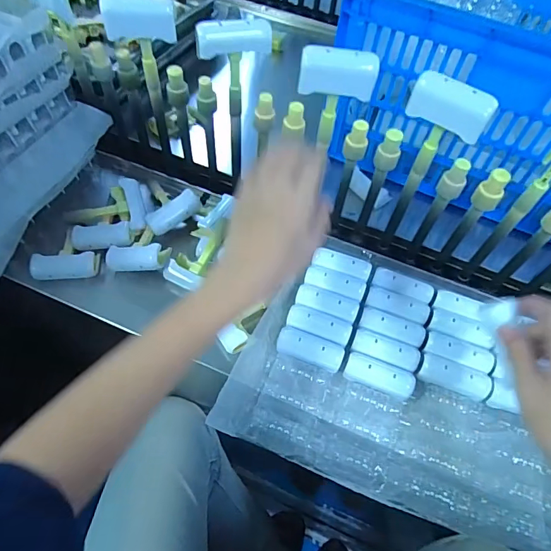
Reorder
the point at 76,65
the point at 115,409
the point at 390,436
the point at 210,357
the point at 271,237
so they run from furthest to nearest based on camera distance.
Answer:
the point at 76,65 → the point at 210,357 → the point at 390,436 → the point at 271,237 → the point at 115,409

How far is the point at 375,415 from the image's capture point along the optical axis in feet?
1.50

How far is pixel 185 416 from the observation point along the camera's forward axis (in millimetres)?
582

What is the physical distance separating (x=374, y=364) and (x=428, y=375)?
6.5 centimetres

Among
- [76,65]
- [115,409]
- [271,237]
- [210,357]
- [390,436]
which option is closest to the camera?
[115,409]

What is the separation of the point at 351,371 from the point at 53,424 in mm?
300

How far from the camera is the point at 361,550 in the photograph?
112.2 centimetres

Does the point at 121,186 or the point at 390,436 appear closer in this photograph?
the point at 390,436

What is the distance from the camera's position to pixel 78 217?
1.865 ft

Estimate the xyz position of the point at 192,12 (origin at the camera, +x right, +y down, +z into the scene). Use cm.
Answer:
(-16.3, -51.7, 82.4)

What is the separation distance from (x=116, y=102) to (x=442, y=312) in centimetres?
52.4

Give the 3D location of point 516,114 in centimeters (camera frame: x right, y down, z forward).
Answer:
(31.0, -20.8, 54.0)

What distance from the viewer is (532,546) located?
41.1 cm

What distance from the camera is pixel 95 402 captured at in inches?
12.50

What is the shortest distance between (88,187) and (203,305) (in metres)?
0.39

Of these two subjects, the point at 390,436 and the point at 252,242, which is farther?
the point at 390,436

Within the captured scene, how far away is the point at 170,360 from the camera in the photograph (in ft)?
1.16

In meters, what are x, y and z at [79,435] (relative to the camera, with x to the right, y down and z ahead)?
(-0.142, 0.115, 0.303)

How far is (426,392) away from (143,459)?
1.199 feet

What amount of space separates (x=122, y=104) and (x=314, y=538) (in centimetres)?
112.0

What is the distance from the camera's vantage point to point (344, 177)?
52.0cm

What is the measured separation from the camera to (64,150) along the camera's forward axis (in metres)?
0.56

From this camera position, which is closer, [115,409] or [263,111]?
[115,409]
